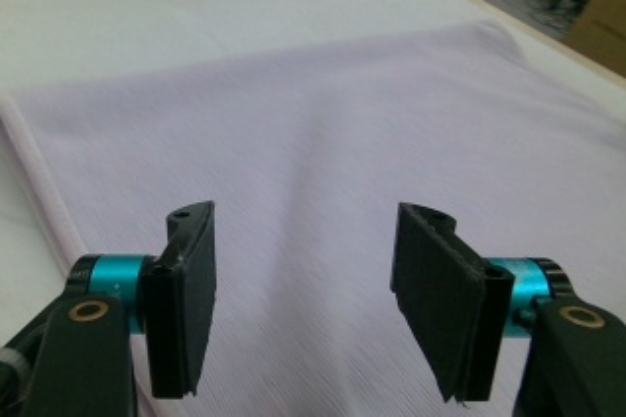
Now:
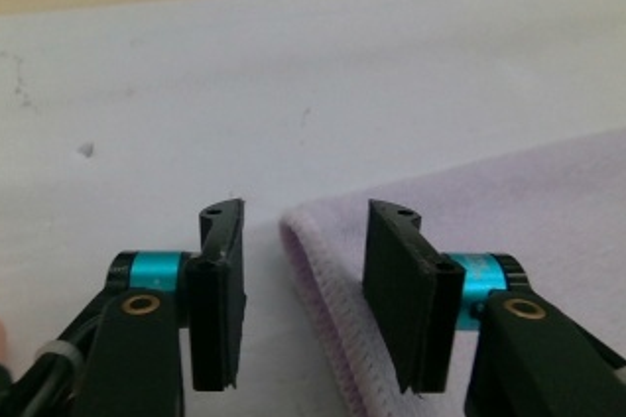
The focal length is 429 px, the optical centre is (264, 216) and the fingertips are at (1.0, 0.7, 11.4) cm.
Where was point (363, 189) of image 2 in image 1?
[54, 80]
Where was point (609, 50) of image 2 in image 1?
[256, 9]
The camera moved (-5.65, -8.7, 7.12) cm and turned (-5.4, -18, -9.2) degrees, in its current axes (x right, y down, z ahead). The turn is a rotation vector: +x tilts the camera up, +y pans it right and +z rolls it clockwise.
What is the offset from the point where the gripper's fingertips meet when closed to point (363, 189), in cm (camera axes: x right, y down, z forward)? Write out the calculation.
Match in image 1: (54, 80)
Lens distortion: small
With the camera's turn undone = (54, 80) rotated by (5.4, 18, 9.2) degrees = (224, 28)
Disparity in y = 28 - 189 = -161 px
Pixels from centre = 28 - 216 = -188 px
Depth = (focal length * move down - pixels from centre * move ahead) / disparity = (429 * (-8.7) - (-188) * 7.12) / (-161) = (-3732.3 - (-1338.56)) / (-161) = -2393.74 / (-161) = 14.9 cm
Right of the camera = (x - centre x) * depth / focal length = (363 - 264) * 14.9 / 429 = 3.4 cm
Down from the camera = (y - centre y) * depth / focal length = (189 - 216) * 14.9 / 429 = -0.9 cm
From the fingertips = (right, down, depth) - fingertips = (3.4, -0.9, 14.9) - (1.0, 0.7, 11.4) = (2.4, -1.6, 3.5) cm
Between the fingers? no
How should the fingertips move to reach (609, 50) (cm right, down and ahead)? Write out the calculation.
Match in image 1: (256, 9)
Lens distortion: small
With the camera's turn undone = (256, 9) rotated by (5.4, 18, 9.2) degrees = (439, -45)
Disparity in x = 439 - 609 = -170 px
Pixels from centre = 439 - 264 = 175 px
Depth = (focal length * move right - pixels from centre * move ahead) / disparity = (429 * (-5.65) - 175 * 7.12) / (-170) = (-2423.85 - 1246) / (-170) = -3669.85 / (-170) = 21.6 cm
Right of the camera ≈ 17.6 cm
Down from the camera ≈ -8.5 cm
From the fingertips = (right, down, depth) - fingertips = (17.6, -8.5, 21.6) - (1.0, 0.7, 11.4) = (16.6, -9.2, 10.2) cm
Between the fingers? no
